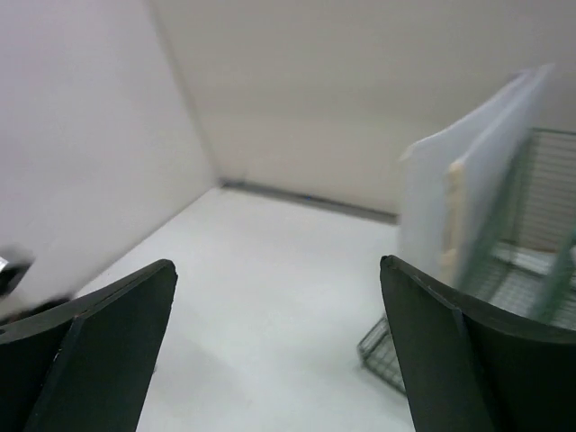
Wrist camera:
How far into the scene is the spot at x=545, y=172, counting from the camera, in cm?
54.5 cm from the camera.

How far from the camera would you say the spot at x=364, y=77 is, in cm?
Depth: 63.9 cm.

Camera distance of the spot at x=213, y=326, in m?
That's 0.634 m.

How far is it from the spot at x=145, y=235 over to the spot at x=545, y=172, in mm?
Around 872 mm, point to point.

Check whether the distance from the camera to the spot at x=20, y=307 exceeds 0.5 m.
yes

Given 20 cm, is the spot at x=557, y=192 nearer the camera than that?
no

